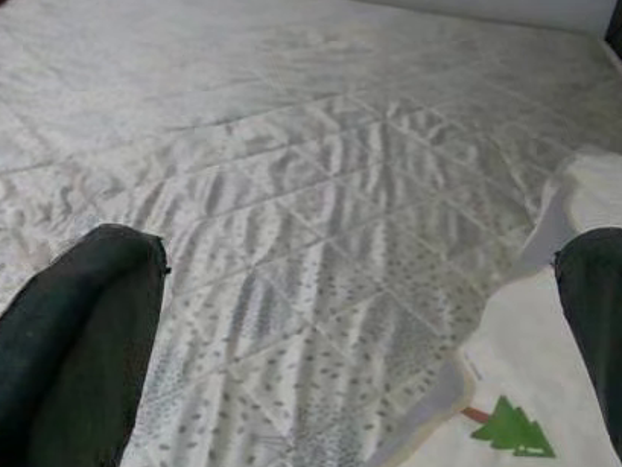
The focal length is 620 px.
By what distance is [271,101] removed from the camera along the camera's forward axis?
938 mm

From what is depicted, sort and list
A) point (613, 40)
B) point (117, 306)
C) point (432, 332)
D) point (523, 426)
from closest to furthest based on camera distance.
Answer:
point (117, 306)
point (523, 426)
point (432, 332)
point (613, 40)

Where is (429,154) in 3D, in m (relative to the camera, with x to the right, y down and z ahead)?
(0.167, -0.111, 0.870)

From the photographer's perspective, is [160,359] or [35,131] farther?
[35,131]

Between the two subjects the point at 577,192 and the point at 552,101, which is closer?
the point at 577,192

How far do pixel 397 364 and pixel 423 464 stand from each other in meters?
0.205

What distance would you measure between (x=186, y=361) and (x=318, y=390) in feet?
0.390

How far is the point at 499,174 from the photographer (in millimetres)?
852

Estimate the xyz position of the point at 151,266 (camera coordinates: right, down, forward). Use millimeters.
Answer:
(-24, 5, 96)

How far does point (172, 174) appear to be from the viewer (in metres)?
0.769

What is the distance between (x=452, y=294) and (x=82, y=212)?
1.362 ft

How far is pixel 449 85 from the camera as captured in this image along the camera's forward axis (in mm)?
1047

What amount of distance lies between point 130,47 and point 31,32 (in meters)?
0.170

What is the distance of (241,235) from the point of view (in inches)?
27.37

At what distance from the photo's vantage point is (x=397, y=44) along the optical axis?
3.800 ft

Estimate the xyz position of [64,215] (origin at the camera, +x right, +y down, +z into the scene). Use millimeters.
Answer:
(-272, -20, 689)

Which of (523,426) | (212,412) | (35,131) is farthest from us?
(35,131)

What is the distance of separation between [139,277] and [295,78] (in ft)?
3.122

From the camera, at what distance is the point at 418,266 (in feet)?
2.248

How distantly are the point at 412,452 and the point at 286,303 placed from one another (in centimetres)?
26.2

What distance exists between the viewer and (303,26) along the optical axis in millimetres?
1182

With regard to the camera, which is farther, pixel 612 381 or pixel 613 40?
pixel 613 40

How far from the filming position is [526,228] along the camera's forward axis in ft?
2.511
